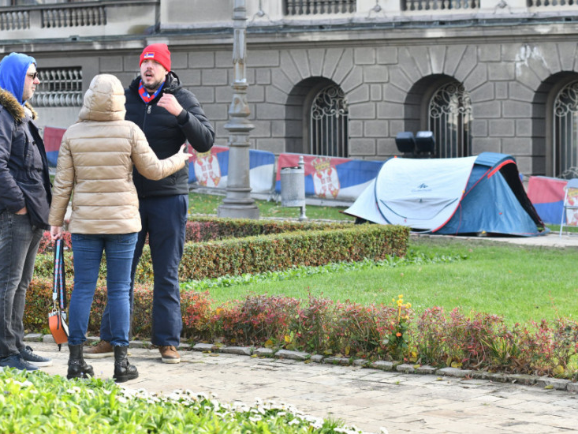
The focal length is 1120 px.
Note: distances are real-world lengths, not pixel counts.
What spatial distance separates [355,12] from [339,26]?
56 cm

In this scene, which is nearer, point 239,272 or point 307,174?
point 239,272

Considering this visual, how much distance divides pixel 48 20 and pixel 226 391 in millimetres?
25794

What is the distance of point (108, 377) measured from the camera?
24.2 feet

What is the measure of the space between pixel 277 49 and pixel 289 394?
22961mm

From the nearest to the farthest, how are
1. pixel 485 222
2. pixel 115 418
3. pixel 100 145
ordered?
1. pixel 115 418
2. pixel 100 145
3. pixel 485 222

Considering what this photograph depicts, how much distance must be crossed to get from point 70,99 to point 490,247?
652 inches

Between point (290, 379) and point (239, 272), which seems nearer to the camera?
point (290, 379)

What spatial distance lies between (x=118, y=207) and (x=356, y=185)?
18819 millimetres

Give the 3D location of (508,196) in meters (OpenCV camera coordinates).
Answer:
(3.99, -0.37, 20.41)

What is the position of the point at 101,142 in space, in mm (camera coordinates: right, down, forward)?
(-1192, -473, 7087)

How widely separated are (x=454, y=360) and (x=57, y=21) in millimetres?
25227

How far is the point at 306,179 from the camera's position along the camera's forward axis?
26323 mm

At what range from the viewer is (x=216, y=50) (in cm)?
2955

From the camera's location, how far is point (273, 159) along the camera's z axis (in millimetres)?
26872

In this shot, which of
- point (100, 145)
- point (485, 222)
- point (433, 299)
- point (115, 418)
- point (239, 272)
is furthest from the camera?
point (485, 222)

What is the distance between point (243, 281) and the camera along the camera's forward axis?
495 inches

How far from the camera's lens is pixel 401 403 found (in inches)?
264

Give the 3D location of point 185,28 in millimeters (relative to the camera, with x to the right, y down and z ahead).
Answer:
(-2739, -4986, 29615)

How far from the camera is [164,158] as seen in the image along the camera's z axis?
7.93m

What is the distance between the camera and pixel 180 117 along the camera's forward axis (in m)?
7.65

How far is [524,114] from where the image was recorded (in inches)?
1056

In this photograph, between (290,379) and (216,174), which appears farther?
(216,174)
